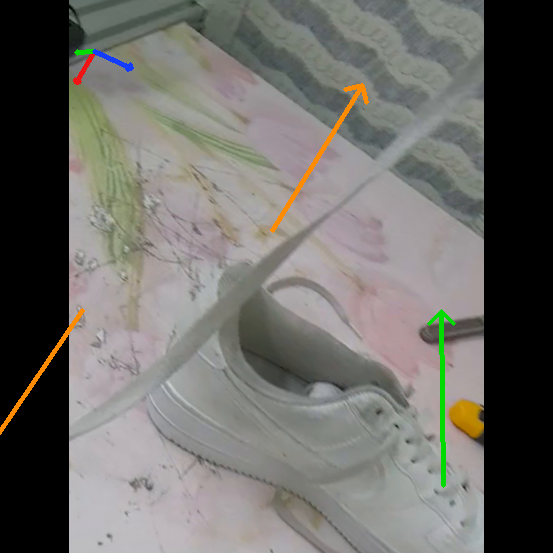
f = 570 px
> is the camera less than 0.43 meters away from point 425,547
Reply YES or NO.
YES.
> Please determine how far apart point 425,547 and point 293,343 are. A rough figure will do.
0.15 meters.
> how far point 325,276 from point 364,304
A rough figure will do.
0.04 meters.
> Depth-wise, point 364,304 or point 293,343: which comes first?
Point 293,343.
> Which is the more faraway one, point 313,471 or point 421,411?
Point 421,411.
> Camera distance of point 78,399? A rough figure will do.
0.36 meters.
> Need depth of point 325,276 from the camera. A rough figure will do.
0.55 meters.
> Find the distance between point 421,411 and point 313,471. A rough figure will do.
0.18 meters.
